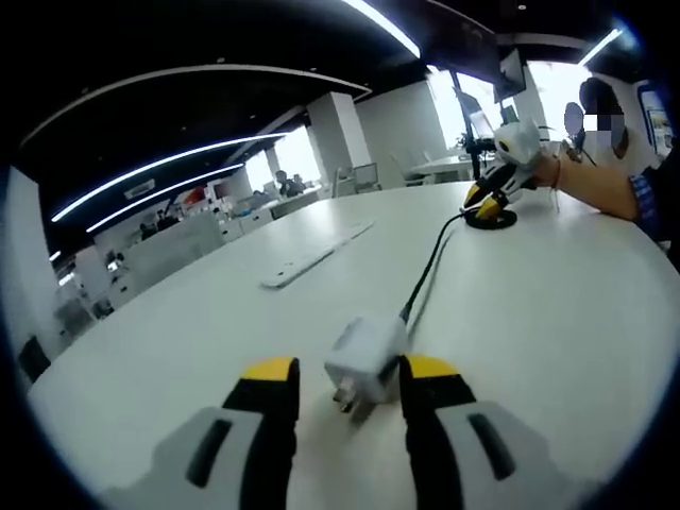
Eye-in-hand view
Find the depth of the spot at pixel column 422, row 96. In cm, please. Answer in a sentence.
Answer: The picture puts the spot at pixel column 422, row 96 at a depth of 383.8 centimeters.
So how far away from us is the spot at pixel column 367, row 445 in this picture in cm? Answer in a sentence.
Answer: The spot at pixel column 367, row 445 lies at roughly 8.6 centimeters from the camera.
So which is further, the spot at pixel column 454, row 245 or the spot at pixel column 208, row 230? Answer in a sentence.
Answer: Checking the spot at pixel column 454, row 245 against the spot at pixel column 208, row 230, the farther from the camera turns out to be the spot at pixel column 208, row 230.
What's the length of the vector from the spot at pixel column 268, row 264 to the spot at pixel column 208, row 230 in cm? Answer in a sentence.
Answer: distance from the spot at pixel column 268, row 264 to the spot at pixel column 208, row 230 is roughly 59.8 centimeters
please estimate depth for the spot at pixel column 402, row 373
In cm, please. Answer in a sentence.
Answer: The distance from the camera to the spot at pixel column 402, row 373 is 9.7 centimeters.
What is the true 3D distance from the spot at pixel column 402, row 373 to the spot at pixel column 422, row 96 in cm? Answer in a sentence.
Answer: Between the spot at pixel column 402, row 373 and the spot at pixel column 422, row 96, the distance is 542.2 centimeters.
Need to know if the spot at pixel column 440, row 152 is further from the camera than the spot at pixel column 268, row 264. Write 1 for yes and 0 for no.
Answer: 1
